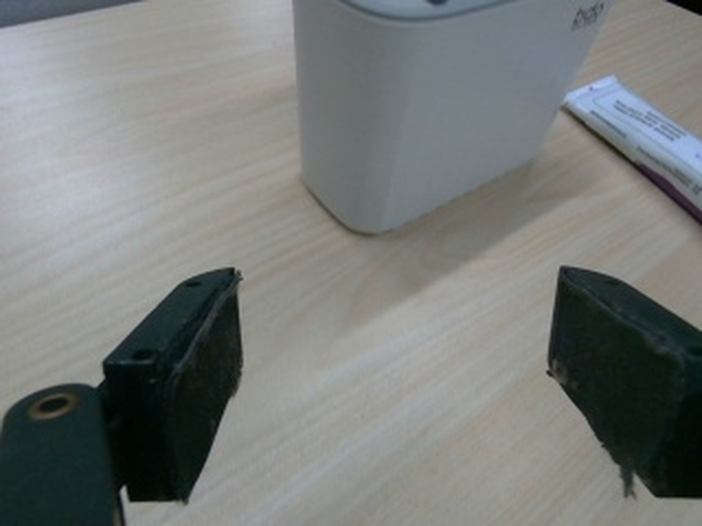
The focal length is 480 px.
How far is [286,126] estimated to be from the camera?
0.978 ft

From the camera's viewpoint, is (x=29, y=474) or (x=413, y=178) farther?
(x=413, y=178)

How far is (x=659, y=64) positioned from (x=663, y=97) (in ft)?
0.182

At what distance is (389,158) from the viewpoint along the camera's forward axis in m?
0.202

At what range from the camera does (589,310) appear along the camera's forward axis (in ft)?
0.283

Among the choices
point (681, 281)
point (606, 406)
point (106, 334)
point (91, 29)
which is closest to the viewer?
point (606, 406)

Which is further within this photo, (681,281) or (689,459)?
(681,281)

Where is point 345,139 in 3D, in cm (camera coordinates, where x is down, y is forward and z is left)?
(-5.4, 20.6, 0.2)

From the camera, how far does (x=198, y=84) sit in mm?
320

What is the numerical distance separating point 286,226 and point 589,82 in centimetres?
28.1

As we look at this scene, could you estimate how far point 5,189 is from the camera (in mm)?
245

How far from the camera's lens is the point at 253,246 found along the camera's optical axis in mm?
233

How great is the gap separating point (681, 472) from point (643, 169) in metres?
0.276

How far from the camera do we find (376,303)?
217 millimetres

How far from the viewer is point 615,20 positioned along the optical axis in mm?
442

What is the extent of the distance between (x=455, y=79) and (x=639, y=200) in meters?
0.167

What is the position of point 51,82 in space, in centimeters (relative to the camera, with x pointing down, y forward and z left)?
(-11.7, 30.8, 19.3)
